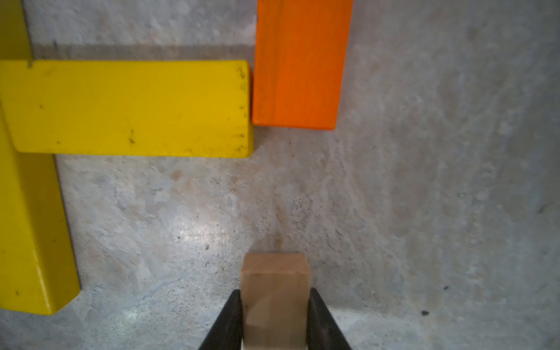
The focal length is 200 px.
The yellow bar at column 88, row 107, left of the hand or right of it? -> I'm going with left.
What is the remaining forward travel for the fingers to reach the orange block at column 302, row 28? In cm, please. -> Something like 1.3 cm.
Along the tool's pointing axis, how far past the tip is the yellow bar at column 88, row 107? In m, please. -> Close to 0.012 m.
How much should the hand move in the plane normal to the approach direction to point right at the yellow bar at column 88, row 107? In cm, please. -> You'd move 6.7 cm left and 8.0 cm up.
